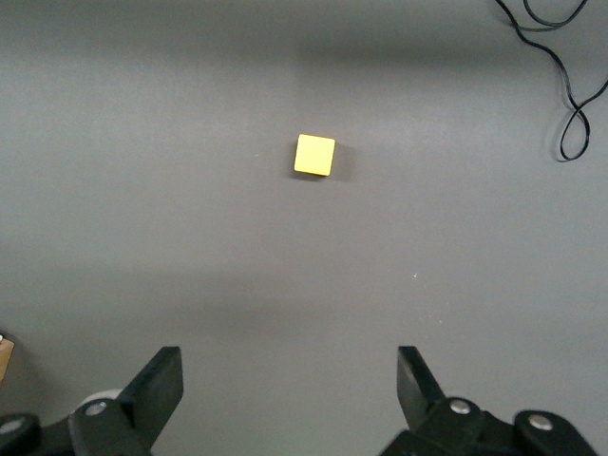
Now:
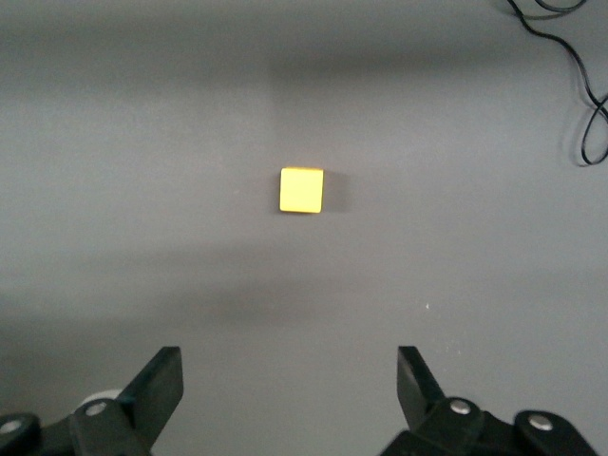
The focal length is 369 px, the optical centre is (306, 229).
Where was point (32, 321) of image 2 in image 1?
[58, 256]
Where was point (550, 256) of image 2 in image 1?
[528, 239]
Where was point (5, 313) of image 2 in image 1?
[34, 246]
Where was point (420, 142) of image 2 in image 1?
[421, 126]
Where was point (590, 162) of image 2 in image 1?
[568, 158]
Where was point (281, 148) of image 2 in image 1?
[300, 120]
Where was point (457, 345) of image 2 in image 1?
[439, 314]
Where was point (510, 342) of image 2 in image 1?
[487, 316]
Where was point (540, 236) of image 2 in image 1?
[520, 220]
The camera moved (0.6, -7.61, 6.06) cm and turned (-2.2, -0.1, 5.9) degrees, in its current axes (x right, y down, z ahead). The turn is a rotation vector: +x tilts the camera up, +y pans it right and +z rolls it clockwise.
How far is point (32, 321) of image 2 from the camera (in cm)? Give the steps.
In image 1: (58, 256)
Lens distortion: small
Without the rotation = (58, 256) rotated by (2.2, 0.1, -5.9) degrees = (63, 267)
Shift in y = 267 - 321 = -54 px
Pixels from centre = 267 - 229 = 38 px
Depth = (focal length · move down - pixels from centre · move ahead) / shift = (369 · (-7.61) - 38 · 6.06) / (-54) = (-2808.09 - 230.28) / (-54) = -3038.37 / (-54) = 56.3 cm
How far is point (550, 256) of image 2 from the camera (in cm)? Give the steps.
In image 1: (528, 239)
Lens distortion: small
Without the rotation = (528, 239) rotated by (2.2, 0.1, -5.9) degrees = (528, 202)
Shift in y = 202 - 256 = -54 px
Pixels from centre = 202 - 229 = -27 px
Depth = (focal length · move down - pixels from centre · move ahead) / shift = (369 · (-7.61) - (-27) · 6.06) / (-54) = (-2808.09 - (-163.62)) / (-54) = -2644.47 / (-54) = 49.0 cm
